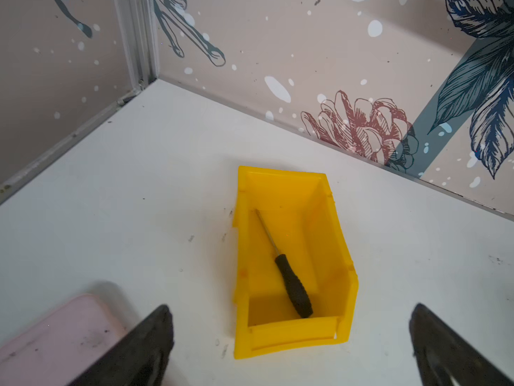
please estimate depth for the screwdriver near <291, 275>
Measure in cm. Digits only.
29.3
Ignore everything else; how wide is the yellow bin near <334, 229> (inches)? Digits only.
4.8
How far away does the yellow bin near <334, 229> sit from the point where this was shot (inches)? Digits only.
11.0
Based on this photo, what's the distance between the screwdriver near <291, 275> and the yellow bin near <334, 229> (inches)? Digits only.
3.0
